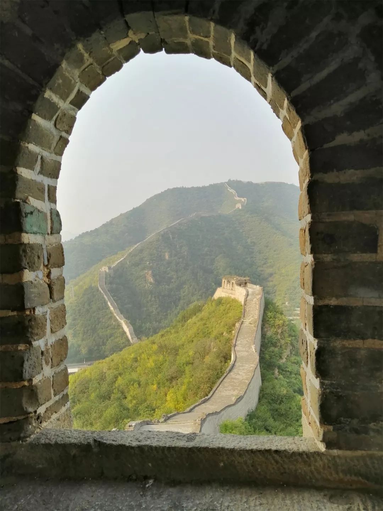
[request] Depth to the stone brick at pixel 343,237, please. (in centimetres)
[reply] 182.0
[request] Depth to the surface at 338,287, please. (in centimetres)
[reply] 182.3
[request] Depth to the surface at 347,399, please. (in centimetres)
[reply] 182.6
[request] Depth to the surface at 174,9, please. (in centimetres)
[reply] 185.2
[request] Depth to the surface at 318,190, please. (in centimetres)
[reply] 182.8
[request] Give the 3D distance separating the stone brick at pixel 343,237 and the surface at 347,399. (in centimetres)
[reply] 79.8
